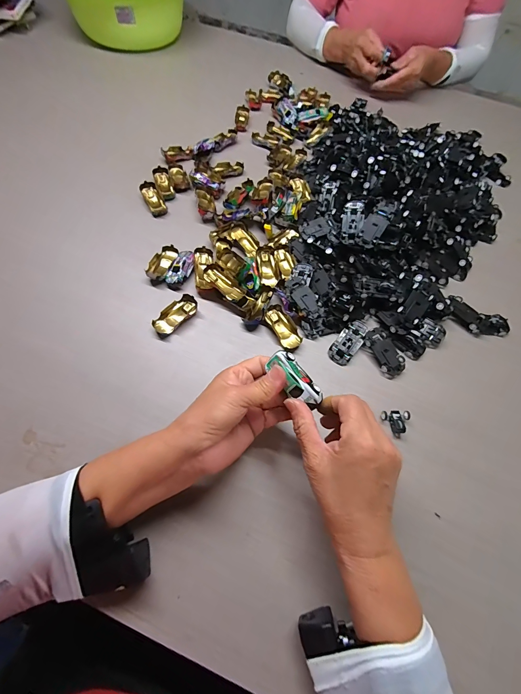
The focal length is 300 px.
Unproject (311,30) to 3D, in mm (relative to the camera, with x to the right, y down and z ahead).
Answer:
(126, -789, 760)

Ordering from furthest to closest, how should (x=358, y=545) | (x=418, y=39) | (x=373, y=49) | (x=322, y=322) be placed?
1. (x=418, y=39)
2. (x=373, y=49)
3. (x=322, y=322)
4. (x=358, y=545)

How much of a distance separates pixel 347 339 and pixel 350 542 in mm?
231

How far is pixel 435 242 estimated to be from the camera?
474mm

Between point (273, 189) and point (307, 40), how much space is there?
571 mm

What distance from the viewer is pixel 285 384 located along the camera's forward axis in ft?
0.944

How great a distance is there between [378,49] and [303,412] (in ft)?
2.780

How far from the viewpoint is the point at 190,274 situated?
441 mm

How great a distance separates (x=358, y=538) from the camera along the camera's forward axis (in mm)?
233

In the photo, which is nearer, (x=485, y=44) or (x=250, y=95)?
(x=250, y=95)

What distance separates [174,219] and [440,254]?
43.4 centimetres

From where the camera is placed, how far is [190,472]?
0.871ft

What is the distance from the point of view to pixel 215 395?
0.276 m

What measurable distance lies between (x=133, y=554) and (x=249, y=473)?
124 millimetres

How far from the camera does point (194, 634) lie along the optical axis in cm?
26.7

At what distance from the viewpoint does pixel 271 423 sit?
31.7cm

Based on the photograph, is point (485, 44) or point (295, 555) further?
point (485, 44)

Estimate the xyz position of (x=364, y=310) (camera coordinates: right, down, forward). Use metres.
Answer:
(0.147, -0.051, 0.428)

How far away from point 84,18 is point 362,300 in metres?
0.918

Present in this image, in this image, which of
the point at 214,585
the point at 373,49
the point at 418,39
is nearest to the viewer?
the point at 214,585

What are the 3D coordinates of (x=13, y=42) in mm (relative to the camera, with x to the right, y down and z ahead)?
(-619, -764, 765)

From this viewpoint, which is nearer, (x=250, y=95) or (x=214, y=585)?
(x=214, y=585)

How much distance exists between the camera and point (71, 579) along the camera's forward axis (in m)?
0.243
